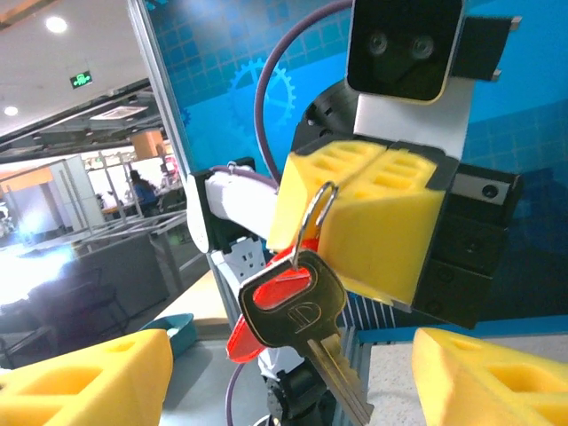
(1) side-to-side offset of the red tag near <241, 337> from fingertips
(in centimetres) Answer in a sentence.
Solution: The lateral shift required before the jaws line up with the red tag near <241, 337> is 1.3 centimetres left.
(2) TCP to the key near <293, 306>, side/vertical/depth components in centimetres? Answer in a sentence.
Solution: The three-part move needed to put the fingertips on the key near <293, 306> is 0.1 centimetres right, 1.3 centimetres up and 0.1 centimetres forward.
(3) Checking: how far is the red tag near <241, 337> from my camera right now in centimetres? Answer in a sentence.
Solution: The picture puts the red tag near <241, 337> at a depth of 9.6 centimetres.
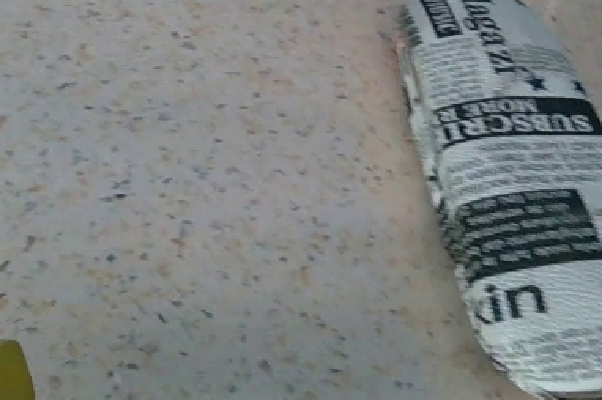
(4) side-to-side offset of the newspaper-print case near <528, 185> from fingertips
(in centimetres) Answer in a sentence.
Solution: The lateral shift required before the jaws line up with the newspaper-print case is 5.9 centimetres right.
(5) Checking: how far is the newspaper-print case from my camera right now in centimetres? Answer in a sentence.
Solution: The picture puts the newspaper-print case at a depth of 18.3 centimetres.
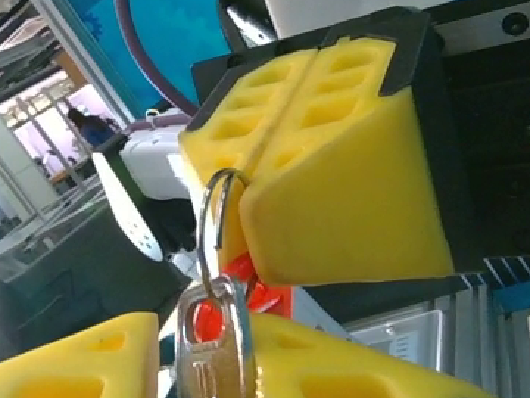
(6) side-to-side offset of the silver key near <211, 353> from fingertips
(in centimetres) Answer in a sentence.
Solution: The lateral shift required before the jaws line up with the silver key near <211, 353> is 0.2 centimetres right.
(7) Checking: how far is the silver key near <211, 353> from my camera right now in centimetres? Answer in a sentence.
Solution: The picture puts the silver key near <211, 353> at a depth of 8.4 centimetres.
